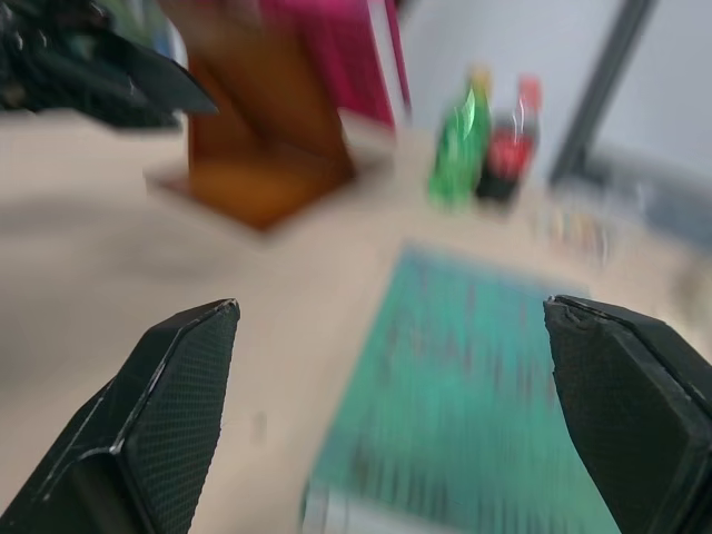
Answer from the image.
The point at <70, 25> lies at roughly 21.7 centimetres from the camera.
From the lens, the point at <650, 36> is about 69.3 centimetres away.
The point at <174, 381> lies at roughly 6.9 centimetres from the camera.
Looking through the camera, the point at <611, 415> is about 7.3 centimetres away.
When the point at <319, 491> and the point at <352, 72> are compared by distance to the camera, the closer is the point at <319, 491>.
The point at <340, 98> lies at roughly 43.2 centimetres from the camera.
Measured point to point, the point at <340, 98> and the point at <650, 36> are 59.4 centimetres apart.
